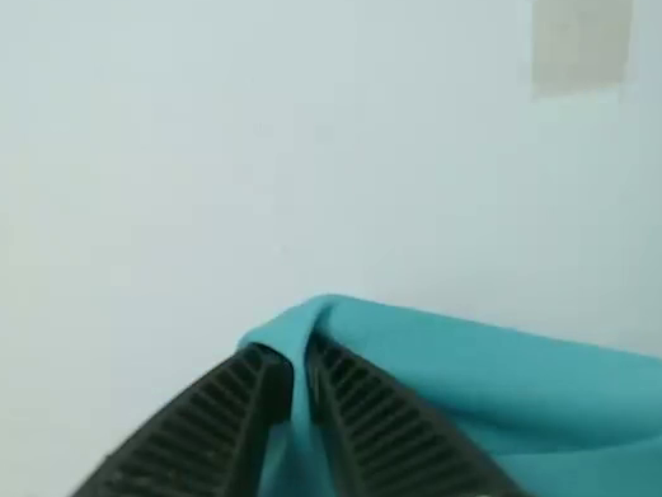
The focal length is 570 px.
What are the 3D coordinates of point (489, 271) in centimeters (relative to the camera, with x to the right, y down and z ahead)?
(10.3, 1.5, 37.1)

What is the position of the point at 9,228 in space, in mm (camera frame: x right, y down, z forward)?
(-163, -10, 292)

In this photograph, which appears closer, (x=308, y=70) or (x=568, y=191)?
(x=308, y=70)

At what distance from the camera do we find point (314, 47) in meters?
0.32

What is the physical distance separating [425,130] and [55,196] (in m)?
0.21

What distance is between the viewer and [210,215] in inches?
12.45

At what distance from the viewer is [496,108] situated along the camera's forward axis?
35.1cm

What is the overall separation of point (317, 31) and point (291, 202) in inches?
3.75

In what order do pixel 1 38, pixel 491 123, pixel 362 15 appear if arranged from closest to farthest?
pixel 1 38, pixel 362 15, pixel 491 123

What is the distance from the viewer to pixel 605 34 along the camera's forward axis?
1.158 ft

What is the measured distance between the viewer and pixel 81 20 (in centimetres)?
28.9

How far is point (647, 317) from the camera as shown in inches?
15.43

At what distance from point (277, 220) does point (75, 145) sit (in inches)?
4.39

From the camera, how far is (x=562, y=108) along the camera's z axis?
1.191 ft

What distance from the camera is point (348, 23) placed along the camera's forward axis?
319 mm

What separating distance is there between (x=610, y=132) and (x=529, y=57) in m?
0.08

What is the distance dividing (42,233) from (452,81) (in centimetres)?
24.2

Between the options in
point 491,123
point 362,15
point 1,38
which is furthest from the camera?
point 491,123

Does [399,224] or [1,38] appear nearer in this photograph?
[1,38]

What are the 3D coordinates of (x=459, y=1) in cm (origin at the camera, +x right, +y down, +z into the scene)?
(7.4, -14.2, 33.0)

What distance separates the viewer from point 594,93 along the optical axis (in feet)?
1.19

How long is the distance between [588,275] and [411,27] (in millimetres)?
200
